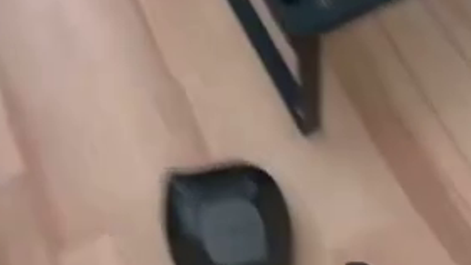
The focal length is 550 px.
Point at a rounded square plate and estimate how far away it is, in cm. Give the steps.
Position in the image: (228, 223)
Edges: (169, 236), (288, 219)
Size in pixels = sqrt((288 - 169)^2 + (236 - 219)^2) = 120 px
Physical size: about 8.1 cm
Depth = focal length * physical size / size in pixels = 550 * 8.1 / 120 = 37.1 cm
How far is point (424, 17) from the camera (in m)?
0.417
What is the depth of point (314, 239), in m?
0.378
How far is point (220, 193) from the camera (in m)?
0.378
